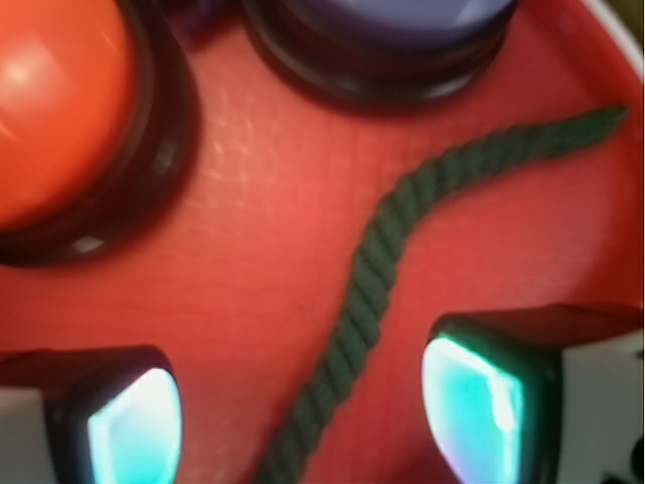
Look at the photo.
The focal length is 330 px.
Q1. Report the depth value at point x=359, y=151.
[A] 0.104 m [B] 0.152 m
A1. A

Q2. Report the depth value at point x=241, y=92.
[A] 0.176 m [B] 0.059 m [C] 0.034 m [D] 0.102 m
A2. D

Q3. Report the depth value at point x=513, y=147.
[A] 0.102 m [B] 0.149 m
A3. A

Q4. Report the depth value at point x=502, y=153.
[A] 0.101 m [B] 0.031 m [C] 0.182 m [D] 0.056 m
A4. A

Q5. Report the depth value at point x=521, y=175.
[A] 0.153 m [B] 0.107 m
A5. B

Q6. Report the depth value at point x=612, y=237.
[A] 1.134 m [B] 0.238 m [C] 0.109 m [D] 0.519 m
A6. C

